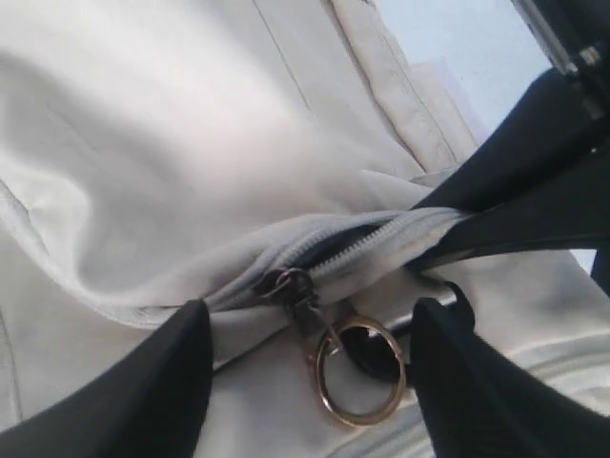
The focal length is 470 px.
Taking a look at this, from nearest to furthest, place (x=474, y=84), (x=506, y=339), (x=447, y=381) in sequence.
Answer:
(x=447, y=381) < (x=506, y=339) < (x=474, y=84)

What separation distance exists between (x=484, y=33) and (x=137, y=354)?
1.719ft

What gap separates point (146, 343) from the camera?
3.66 inches

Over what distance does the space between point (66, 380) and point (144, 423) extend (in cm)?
10.0

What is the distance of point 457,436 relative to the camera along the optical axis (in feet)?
0.318

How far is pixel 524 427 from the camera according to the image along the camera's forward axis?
6.9 cm

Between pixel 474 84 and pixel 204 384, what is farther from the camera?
pixel 474 84

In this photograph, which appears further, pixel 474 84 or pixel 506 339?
pixel 474 84

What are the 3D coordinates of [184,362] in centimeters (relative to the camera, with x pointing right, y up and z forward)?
(-2.6, -3.4, 10.4)

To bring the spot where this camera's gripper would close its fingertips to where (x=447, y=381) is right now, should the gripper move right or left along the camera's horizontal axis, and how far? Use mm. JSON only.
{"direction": "right", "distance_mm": 29}

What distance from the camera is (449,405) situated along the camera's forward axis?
0.101 metres

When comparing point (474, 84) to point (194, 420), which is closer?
point (194, 420)

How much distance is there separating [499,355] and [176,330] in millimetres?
65

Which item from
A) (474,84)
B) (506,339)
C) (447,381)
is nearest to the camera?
(447,381)

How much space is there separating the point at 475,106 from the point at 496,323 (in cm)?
32.4

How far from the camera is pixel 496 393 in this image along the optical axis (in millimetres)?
79

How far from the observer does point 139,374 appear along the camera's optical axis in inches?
3.28

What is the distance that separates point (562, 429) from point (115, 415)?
64 mm

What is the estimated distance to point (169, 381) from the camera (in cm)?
9.4

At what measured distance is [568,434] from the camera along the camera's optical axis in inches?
2.49

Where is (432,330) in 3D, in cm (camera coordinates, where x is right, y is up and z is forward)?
(3.0, -2.9, 11.0)

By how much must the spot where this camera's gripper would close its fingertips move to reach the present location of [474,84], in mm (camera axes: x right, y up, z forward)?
(167, 153, 346)

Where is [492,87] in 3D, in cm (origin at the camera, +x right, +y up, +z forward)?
(18.9, 12.1, 47.3)

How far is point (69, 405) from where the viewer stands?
2.89 inches

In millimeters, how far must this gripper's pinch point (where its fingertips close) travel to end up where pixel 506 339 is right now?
88
